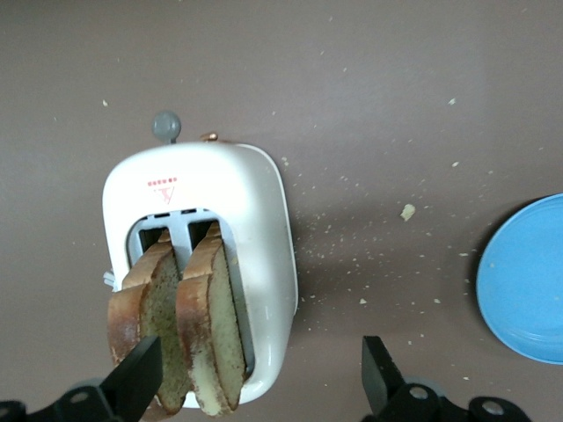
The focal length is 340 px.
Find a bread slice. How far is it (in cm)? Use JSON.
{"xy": [206, 316], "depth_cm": 19.7}
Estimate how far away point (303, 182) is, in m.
0.408
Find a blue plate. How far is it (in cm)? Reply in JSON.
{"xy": [521, 265], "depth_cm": 39.1}
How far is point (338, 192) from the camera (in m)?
0.406
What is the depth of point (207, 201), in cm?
25.8
